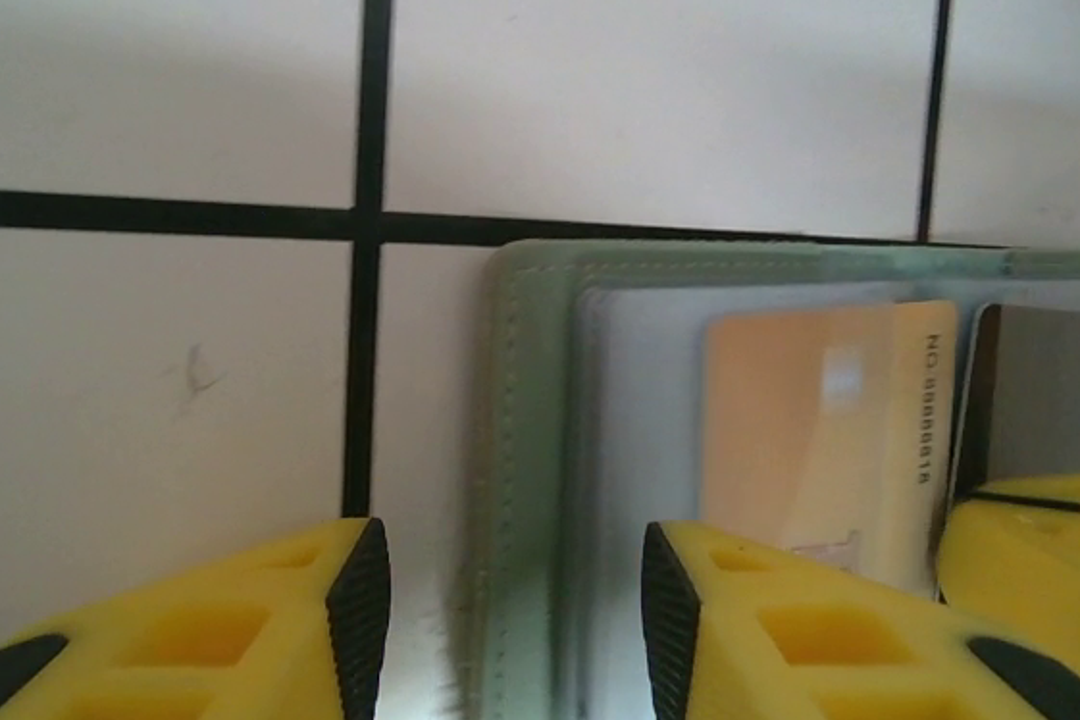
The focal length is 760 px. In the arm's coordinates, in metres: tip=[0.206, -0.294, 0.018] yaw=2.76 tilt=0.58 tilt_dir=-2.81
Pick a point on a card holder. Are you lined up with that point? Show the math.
Card holder: pixel (530, 466)
Where the gripper would land: (483, 525)
Error right in the picture ~ 0.007 m
Error up in the picture ~ 0.007 m
Picture right, in the arm's axes = (cos(yaw), sin(yaw)) = (cos(2.76), sin(2.76)) = (-0.928, 0.372)
Picture up, in the arm's axes = (-sin(yaw), cos(yaw)) = (-0.372, -0.928)
Move = error right * picture right + error up * picture up = 0.007 * (-0.928, 0.372) + 0.007 * (-0.372, -0.928) = (-0.009, -0.004) m
Goal = tip + move = (0.206, -0.294) + (-0.009, -0.004) = (0.197, -0.298) m
Distance to move = sqrt((-0.009)**2 + (-0.004)**2) = 0.010 m
Lined up (within 0.02 m)? 0.010 < 0.02, so yes
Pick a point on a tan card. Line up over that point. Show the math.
Tan card: pixel (813, 428)
Where the gripper would land: (483, 525)
Error right in the picture ~ 0.049 m
Error up in the picture ~ 0.009 m
Picture right, in the arm's axes = (cos(yaw), sin(yaw)) = (cos(2.76), sin(2.76)) = (-0.928, 0.372)
Picture up, in the arm's axes = (-sin(yaw), cos(yaw)) = (-0.372, -0.928)
Move = error right * picture right + error up * picture up = 0.049 * (-0.928, 0.372) + 0.009 * (-0.372, -0.928) = (-0.049, 0.010) m
Goal = tip + move = (0.206, -0.294) + (-0.049, 0.010) = (0.157, -0.284) m
Distance to move = sqrt((-0.049)**2 + 0.010**2) = 0.050 m
Already lined up (within 0.02 m)? 0.050 >= 0.02, so no
